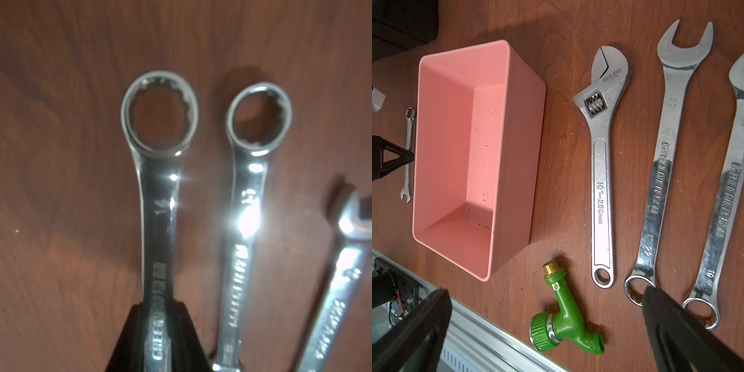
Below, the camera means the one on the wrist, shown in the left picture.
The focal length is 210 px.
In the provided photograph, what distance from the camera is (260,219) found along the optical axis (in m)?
0.094

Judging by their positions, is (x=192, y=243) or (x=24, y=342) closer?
(x=192, y=243)

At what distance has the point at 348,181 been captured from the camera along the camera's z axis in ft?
0.289

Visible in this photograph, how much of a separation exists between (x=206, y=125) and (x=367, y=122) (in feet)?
0.178

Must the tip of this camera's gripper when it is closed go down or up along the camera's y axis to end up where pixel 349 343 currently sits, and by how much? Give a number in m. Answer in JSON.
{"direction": "down", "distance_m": 0.028}

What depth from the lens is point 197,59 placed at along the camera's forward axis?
2.84 inches

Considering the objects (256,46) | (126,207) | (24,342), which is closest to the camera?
(256,46)

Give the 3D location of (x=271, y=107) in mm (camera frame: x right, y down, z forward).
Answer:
(29, -26, 78)

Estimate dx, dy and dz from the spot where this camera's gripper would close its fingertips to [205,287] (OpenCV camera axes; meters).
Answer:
(0.022, -0.001, 0.017)

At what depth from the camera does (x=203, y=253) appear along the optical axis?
4.03 inches

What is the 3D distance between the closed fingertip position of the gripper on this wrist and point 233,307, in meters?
0.039

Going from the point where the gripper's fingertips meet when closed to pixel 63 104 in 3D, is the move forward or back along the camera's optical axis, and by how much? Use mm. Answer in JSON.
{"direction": "back", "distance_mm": 17}

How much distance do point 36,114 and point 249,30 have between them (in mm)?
83

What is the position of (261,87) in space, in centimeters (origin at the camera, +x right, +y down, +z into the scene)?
(2.5, -3.1, 7.4)

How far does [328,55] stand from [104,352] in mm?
189

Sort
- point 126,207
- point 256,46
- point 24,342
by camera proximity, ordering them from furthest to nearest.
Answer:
point 24,342
point 126,207
point 256,46

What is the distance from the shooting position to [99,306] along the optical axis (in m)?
0.119

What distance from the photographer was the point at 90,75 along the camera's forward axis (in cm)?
7.3

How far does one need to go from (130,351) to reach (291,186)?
8.0 cm

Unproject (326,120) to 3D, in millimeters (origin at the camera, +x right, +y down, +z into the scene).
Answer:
(48, -21, 80)

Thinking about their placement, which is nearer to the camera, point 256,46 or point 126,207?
point 256,46

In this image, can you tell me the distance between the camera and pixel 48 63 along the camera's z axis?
0.072m

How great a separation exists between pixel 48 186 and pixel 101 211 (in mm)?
27

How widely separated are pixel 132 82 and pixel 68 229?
0.240ft

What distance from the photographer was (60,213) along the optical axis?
95mm

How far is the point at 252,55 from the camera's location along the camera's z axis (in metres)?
0.072
